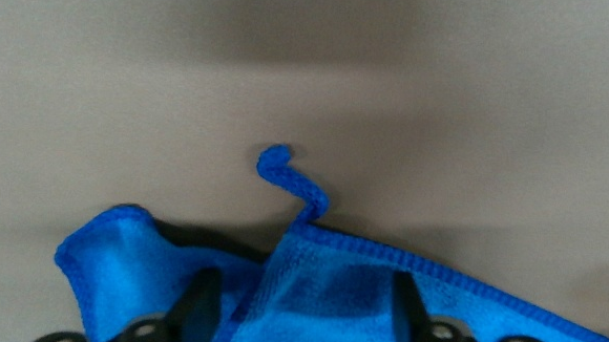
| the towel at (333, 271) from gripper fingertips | 2 centimeters |
